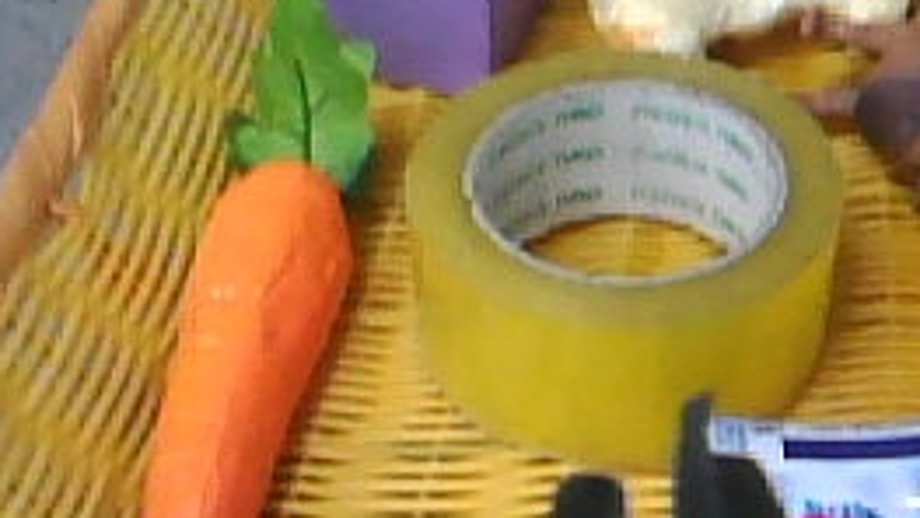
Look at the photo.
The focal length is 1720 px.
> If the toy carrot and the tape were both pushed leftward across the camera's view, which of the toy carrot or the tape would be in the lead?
the toy carrot
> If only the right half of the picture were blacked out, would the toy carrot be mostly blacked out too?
no
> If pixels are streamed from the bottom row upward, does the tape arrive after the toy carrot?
no
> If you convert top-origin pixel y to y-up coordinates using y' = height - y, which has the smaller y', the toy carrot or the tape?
the tape
